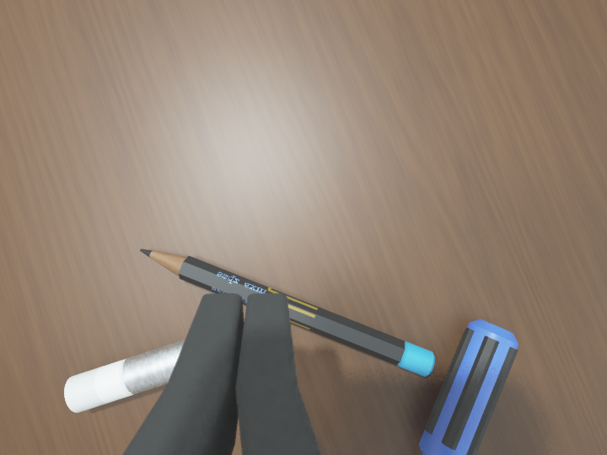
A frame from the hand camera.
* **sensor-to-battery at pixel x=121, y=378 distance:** 157 mm
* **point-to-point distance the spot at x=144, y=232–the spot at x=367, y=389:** 114 mm
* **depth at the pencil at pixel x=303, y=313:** 162 mm
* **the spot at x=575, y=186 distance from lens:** 173 mm
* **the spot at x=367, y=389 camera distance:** 168 mm
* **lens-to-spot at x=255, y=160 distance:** 176 mm
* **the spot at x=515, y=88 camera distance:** 176 mm
